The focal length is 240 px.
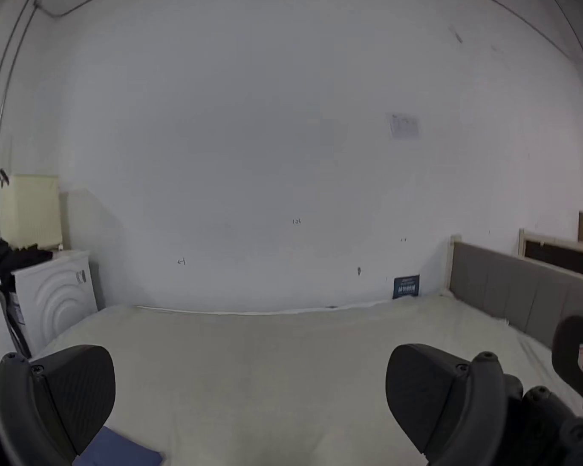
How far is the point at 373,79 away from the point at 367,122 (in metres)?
0.29

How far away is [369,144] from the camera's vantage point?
1238 mm

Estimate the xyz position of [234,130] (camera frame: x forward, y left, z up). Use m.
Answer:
(1.190, 0.293, 0.546)

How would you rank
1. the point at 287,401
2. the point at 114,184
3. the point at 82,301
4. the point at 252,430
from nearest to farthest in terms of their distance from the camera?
the point at 252,430 < the point at 287,401 < the point at 82,301 < the point at 114,184

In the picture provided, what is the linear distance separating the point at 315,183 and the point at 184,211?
0.72 m

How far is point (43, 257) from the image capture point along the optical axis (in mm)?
768

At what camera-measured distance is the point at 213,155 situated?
1.20 metres

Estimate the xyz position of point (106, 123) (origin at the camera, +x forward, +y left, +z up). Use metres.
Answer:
(1.125, 1.148, 0.710)

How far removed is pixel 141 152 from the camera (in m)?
1.17

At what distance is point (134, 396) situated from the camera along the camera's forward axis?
504mm

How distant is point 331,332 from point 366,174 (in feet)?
2.67

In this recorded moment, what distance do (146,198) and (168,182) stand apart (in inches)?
6.54

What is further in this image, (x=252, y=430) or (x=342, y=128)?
(x=342, y=128)

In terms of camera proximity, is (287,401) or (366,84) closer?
(287,401)

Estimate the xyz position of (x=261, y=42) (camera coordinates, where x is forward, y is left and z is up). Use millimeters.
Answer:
(1135, 131, 1126)

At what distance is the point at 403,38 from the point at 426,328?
5.523ft

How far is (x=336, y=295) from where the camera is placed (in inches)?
51.70

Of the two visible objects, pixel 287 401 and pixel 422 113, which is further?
pixel 422 113

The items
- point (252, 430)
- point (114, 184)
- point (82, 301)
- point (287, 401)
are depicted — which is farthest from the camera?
point (114, 184)

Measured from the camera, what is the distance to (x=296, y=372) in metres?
0.72

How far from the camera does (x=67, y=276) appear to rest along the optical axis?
0.89 metres

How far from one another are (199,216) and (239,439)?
106.1 cm

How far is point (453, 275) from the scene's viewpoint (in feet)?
4.02
